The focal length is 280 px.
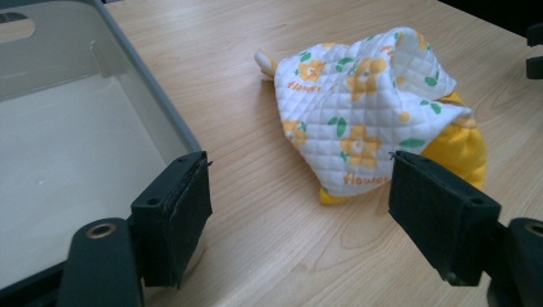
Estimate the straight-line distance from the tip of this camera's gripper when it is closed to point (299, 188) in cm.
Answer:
12.2

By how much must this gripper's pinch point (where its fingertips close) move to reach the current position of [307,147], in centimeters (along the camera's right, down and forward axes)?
(1.8, -1.2, 9.7)

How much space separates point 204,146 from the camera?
25.5 cm

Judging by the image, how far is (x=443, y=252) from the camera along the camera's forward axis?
75 millimetres

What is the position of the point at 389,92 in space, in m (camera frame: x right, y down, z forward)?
(0.075, -0.039, 0.176)

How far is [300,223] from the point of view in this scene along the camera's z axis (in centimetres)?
21.3

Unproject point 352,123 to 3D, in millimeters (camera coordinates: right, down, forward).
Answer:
(57, -21, 196)

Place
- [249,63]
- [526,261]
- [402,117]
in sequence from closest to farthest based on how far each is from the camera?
[526,261], [402,117], [249,63]

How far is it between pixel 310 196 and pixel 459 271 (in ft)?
0.518

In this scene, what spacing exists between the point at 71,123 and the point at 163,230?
0.256 meters

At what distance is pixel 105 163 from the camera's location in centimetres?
23.5

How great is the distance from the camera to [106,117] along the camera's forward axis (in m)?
0.267

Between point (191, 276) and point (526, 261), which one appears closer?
point (526, 261)

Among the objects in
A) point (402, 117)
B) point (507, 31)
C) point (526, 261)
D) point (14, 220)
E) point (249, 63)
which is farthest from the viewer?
point (507, 31)

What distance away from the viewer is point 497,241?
0.066 metres

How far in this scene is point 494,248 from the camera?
0.066 meters

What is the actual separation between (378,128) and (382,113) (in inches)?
0.42

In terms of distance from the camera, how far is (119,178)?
0.227 meters

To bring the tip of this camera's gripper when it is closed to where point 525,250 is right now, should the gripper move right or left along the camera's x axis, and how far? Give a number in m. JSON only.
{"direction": "right", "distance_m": 0.042}

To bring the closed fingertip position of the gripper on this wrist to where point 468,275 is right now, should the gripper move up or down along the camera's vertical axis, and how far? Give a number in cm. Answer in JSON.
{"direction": "down", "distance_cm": 2.4}

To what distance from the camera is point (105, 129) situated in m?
0.257

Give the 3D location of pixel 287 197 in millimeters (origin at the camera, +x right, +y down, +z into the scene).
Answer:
(13, 36, 226)

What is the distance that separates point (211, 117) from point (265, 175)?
88 mm

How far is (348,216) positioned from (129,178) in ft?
0.590

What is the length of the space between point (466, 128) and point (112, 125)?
29.1 centimetres

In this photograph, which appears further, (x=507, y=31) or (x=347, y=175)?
(x=507, y=31)

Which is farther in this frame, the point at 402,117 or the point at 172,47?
the point at 172,47
